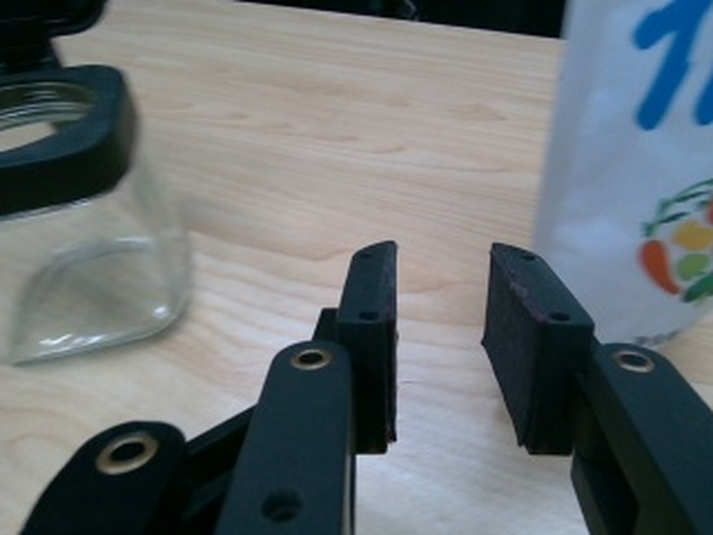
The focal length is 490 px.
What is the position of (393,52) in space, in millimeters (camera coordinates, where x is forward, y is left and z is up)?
(412, -32, 184)

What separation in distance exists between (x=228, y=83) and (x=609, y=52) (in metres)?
0.337

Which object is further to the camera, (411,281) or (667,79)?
(411,281)

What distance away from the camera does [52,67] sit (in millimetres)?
195

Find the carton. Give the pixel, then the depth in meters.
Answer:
(700, 168), 0.108 meters

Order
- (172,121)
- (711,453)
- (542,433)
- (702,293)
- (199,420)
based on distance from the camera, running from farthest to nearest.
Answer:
(172,121) → (199,420) → (702,293) → (542,433) → (711,453)

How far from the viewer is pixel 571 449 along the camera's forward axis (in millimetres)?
79

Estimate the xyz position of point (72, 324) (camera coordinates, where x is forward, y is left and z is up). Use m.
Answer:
(0.205, 0.113, -0.023)

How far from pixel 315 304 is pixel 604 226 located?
0.119 m

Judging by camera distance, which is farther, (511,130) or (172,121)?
(172,121)

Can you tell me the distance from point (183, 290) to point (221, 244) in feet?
0.111

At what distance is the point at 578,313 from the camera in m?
0.075

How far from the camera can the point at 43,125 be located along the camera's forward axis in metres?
0.189

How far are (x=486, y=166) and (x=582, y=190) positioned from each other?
161 millimetres

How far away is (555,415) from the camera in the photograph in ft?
0.254

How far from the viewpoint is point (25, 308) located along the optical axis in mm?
213

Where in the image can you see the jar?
[54, 244]

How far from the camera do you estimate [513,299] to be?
86 mm

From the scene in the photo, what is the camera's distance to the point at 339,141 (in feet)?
0.995
